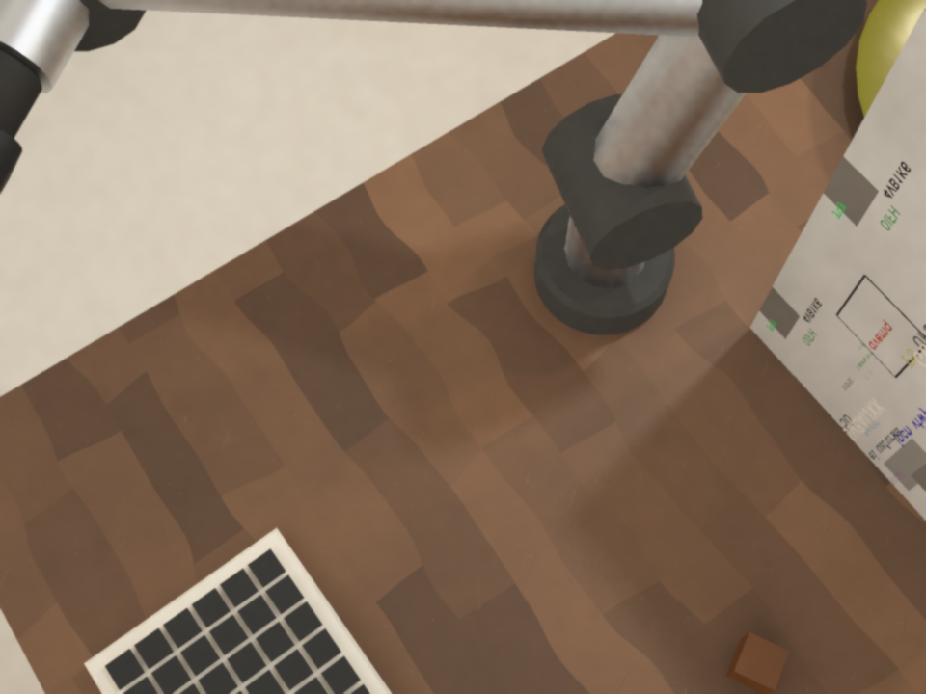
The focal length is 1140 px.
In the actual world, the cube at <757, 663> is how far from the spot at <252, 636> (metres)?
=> 0.283 m
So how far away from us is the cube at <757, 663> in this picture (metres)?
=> 0.630 m
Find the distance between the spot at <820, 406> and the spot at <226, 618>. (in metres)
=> 0.382 m
